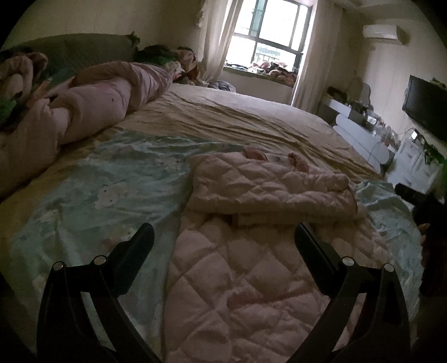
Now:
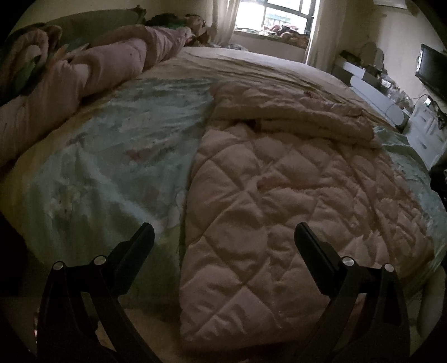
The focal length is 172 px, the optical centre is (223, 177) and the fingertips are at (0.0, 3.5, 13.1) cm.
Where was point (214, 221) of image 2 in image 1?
[188, 337]
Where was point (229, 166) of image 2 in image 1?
[201, 286]
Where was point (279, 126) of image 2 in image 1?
[257, 221]
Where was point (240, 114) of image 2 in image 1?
[217, 209]
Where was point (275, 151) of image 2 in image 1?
[249, 259]
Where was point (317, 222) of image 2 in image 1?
[278, 334]
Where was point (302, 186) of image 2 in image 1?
[271, 299]
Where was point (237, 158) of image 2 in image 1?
[209, 276]
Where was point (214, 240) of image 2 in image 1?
[188, 352]
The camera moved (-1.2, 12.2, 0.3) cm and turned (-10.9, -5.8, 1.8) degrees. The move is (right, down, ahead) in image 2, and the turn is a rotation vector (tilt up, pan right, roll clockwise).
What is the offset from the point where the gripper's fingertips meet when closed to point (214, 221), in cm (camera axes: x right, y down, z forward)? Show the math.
Match in image 1: (188, 337)
Lens distortion: too large to triangulate
Depth by eye ≈ 16.5 cm
Right of the camera = (x − centre x) × depth / focal length = (214 − 223) × 16.5 / 172 = -0.9 cm
Down from the camera = (y − centre y) × depth / focal length = (221 − 177) × 16.5 / 172 = 4.2 cm
Offset = (right, down, depth) − fingertips = (-0.9, 4.2, 16.5) − (0.0, 3.5, 13.1) = (-0.9, 0.7, 3.4) cm
Is that point where the fingertips would close? no
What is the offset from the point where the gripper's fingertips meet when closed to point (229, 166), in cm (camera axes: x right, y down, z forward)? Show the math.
Match in image 1: (201, 286)
Lens distortion: too large to triangulate
Depth by eye ≈ 21.5 cm
Right of the camera = (x − centre x) × depth / focal length = (229 − 223) × 21.5 / 172 = 0.8 cm
Down from the camera = (y − centre y) × depth / focal length = (166 − 177) × 21.5 / 172 = -1.4 cm
Offset = (right, down, depth) − fingertips = (0.8, -1.4, 21.5) − (0.0, 3.5, 13.1) = (0.8, -4.9, 8.4) cm
Is that point where the fingertips would close? no
